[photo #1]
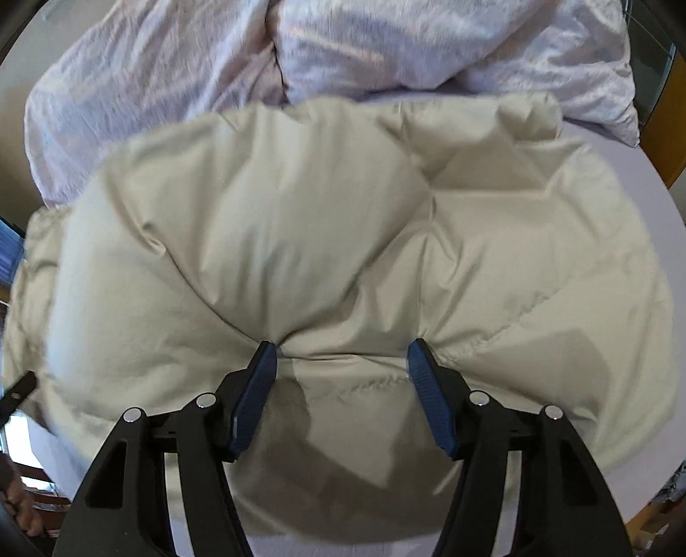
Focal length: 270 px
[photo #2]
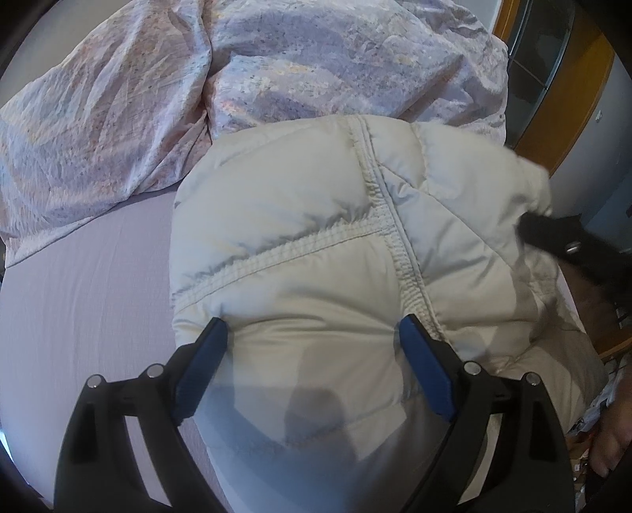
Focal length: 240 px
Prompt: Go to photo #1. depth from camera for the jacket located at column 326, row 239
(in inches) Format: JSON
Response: {"value_in": 4.2}

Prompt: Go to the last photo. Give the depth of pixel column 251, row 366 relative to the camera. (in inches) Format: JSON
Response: {"value_in": 4.1}

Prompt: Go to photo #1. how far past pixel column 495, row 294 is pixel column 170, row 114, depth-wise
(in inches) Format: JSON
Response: {"value_in": 4.5}

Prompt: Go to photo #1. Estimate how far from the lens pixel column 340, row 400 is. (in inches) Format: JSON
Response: {"value_in": 4.2}

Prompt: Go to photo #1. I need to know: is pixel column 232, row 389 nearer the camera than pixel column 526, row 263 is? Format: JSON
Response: {"value": true}

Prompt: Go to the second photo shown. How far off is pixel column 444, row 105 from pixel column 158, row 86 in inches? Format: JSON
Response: {"value_in": 16.1}

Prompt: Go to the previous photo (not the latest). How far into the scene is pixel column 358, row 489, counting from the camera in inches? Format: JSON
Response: {"value_in": 3.5}

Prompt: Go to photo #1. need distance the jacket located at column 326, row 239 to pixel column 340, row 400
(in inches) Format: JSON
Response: {"value_in": 2.6}

